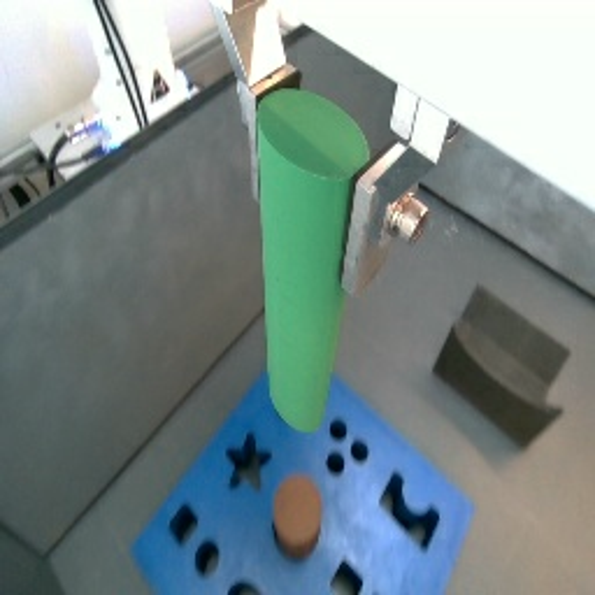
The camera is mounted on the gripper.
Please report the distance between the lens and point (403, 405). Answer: Point (403, 405) sits about 17.4 inches away.
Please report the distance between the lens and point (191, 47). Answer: Point (191, 47) sits about 36.3 inches away.
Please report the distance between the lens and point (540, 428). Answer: Point (540, 428) sits about 15.1 inches away.
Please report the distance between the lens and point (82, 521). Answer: Point (82, 521) sits about 15.2 inches away.
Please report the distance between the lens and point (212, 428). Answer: Point (212, 428) sits about 17.0 inches away.
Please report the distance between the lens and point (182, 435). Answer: Point (182, 435) sits about 16.8 inches away.
